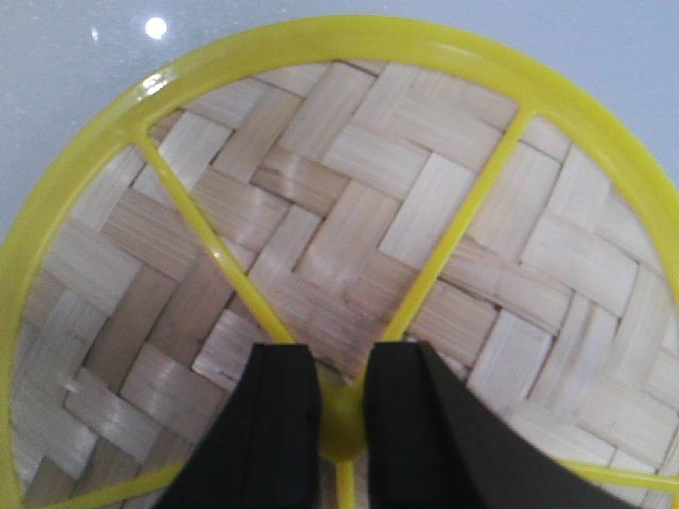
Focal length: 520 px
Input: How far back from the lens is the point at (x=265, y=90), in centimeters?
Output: 15.2
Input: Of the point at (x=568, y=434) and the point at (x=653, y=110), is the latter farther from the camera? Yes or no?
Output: yes
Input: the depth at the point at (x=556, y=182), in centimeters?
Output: 14.3
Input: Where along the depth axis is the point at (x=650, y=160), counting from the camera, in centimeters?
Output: 14.7
